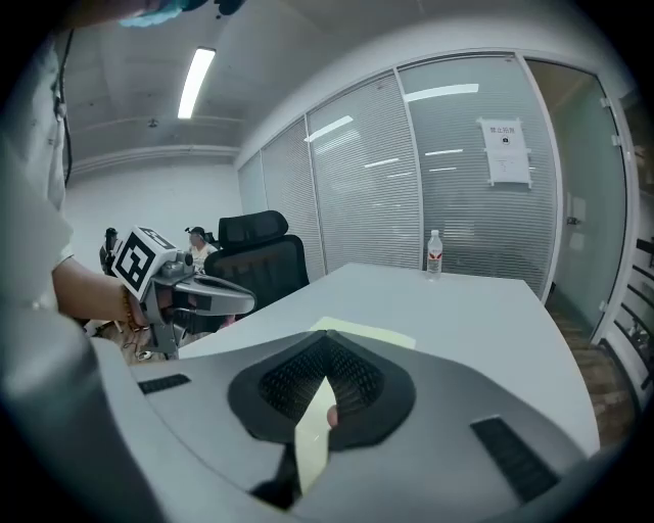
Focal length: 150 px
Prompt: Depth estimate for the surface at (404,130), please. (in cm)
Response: 92.0 cm

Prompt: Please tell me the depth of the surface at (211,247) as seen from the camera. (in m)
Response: 1.766 m

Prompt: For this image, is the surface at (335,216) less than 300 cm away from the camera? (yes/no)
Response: yes

